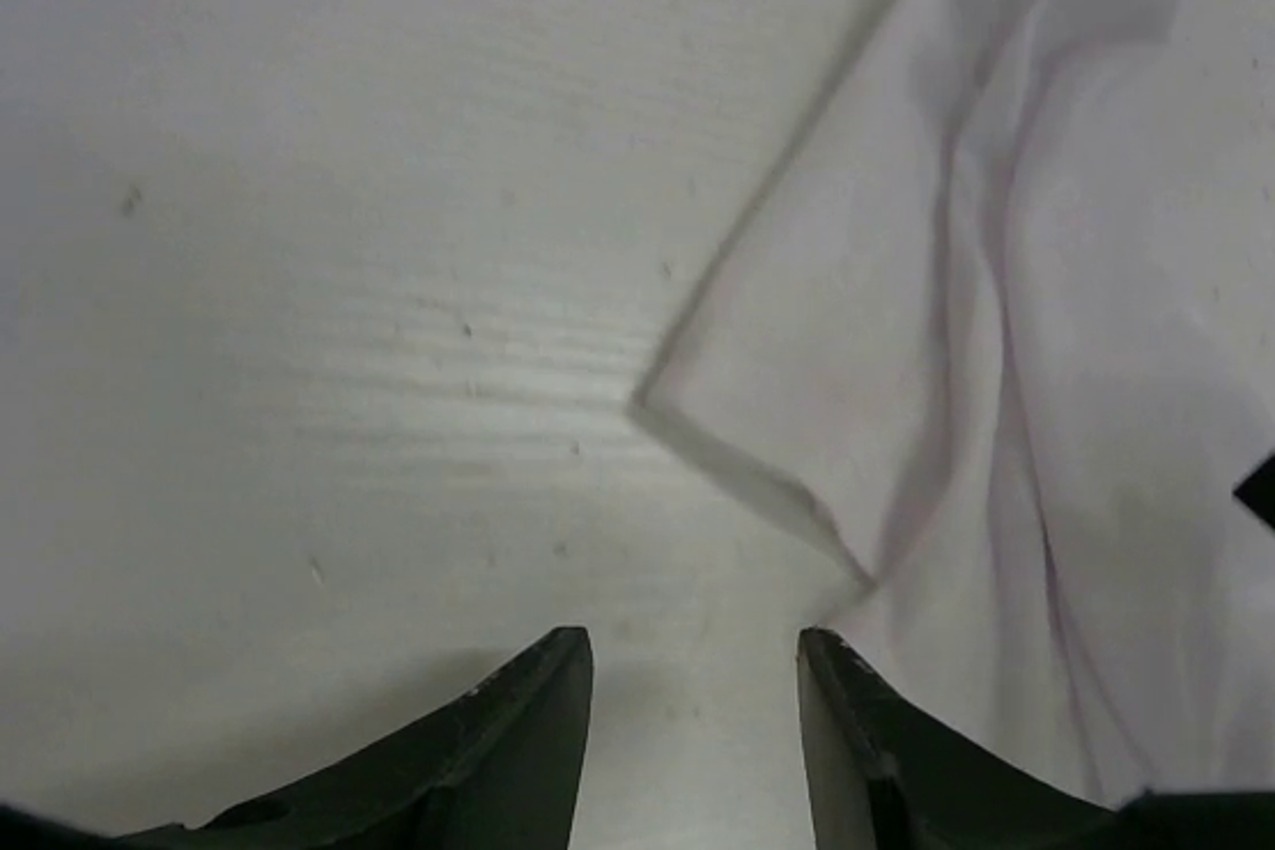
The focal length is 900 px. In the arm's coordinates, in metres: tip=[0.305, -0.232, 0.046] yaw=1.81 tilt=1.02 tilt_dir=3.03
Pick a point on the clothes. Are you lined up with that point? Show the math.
Clothes: pixel (988, 423)
Where the gripper would land if lowered vertically: (609, 640)
Offset right in the image ≈ 0.102 m
Offset up in the image ≈ 0.052 m
Image right, in the arm's axes = (cos(yaw), sin(yaw)) = (cos(1.81), sin(1.81)) = (-0.237, 0.972)
Image up, in the arm's axes = (-sin(yaw), cos(yaw)) = (-0.972, -0.237)
Move = offset right · image right + offset up · image up = 0.102 · (-0.237, 0.972) + 0.052 · (-0.972, -0.237) = (-0.075, 0.087) m
Target = tip + move = (0.305, -0.232) + (-0.075, 0.087) = (0.230, -0.145) m
Length of the move = √((-0.075)² + 0.087²) = 0.115 m
Lined up (within 0.02 m)? 0.115 ≥ 0.02, so no
